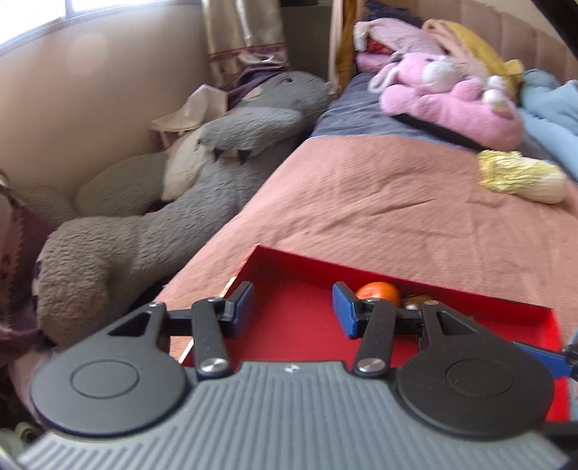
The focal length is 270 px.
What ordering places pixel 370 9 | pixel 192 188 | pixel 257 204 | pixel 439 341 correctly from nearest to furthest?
pixel 439 341 → pixel 257 204 → pixel 192 188 → pixel 370 9

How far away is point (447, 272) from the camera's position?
0.258 metres

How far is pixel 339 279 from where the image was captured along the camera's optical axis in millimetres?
233

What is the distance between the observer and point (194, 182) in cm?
75.2

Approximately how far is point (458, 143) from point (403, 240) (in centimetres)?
33.4

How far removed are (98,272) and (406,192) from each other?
60.3 cm

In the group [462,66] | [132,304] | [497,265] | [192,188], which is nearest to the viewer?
[497,265]

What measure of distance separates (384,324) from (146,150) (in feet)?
3.957

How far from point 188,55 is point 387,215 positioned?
126.1cm

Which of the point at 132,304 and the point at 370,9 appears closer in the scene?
the point at 132,304

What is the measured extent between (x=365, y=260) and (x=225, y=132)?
1.970 ft

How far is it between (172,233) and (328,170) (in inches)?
17.08

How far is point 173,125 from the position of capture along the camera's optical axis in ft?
3.330

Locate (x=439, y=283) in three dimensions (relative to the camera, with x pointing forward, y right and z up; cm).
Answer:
(24.8, 15.5, -6.4)

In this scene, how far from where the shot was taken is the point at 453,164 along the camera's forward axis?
1.382 ft

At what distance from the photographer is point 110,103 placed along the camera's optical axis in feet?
2.587

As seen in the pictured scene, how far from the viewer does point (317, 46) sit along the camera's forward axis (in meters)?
1.233

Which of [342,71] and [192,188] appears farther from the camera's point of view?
[342,71]

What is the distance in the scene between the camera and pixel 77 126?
68.7 cm

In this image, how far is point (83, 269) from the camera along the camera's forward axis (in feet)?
1.384

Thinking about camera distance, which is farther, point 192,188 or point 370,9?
point 370,9

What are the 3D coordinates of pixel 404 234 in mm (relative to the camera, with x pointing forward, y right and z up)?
(299, 132, -14)

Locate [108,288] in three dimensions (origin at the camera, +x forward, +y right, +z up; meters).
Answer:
(0.479, -0.409, -0.146)
